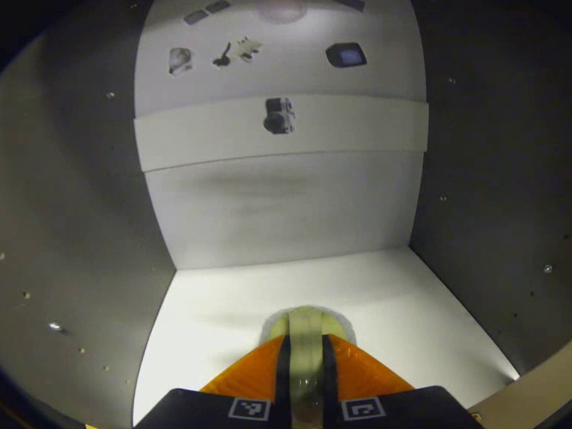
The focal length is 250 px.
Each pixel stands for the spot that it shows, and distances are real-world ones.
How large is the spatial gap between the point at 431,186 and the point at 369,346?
0.757 ft

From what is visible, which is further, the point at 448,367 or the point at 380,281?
the point at 380,281

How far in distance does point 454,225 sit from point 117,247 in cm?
36.2

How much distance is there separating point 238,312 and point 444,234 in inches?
10.54

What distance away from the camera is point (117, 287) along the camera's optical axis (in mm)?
177

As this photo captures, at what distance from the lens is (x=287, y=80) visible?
237mm

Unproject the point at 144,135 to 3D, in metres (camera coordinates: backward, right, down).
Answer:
(-0.242, -0.172, -0.109)

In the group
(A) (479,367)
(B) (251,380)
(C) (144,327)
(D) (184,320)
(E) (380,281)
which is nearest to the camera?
(B) (251,380)

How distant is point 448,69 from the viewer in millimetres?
177

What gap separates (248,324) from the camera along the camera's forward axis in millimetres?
231

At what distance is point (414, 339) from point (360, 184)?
8.50 inches

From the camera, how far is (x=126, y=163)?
0.720 ft

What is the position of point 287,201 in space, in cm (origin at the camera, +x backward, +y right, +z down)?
(-29.7, 0.1, -1.9)

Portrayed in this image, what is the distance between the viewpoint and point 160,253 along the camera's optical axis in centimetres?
28.7

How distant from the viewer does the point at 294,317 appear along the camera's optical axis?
0.15 m

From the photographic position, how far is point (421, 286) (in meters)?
0.25

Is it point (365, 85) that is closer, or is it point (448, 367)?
point (448, 367)

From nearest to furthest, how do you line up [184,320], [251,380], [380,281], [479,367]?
[251,380], [479,367], [184,320], [380,281]

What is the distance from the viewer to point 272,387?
7.3 cm

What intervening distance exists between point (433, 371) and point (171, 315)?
0.29 m

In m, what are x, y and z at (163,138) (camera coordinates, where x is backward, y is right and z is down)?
(-0.248, -0.147, -0.103)

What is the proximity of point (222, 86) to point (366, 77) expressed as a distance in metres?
0.17

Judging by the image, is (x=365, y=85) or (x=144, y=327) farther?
(x=365, y=85)
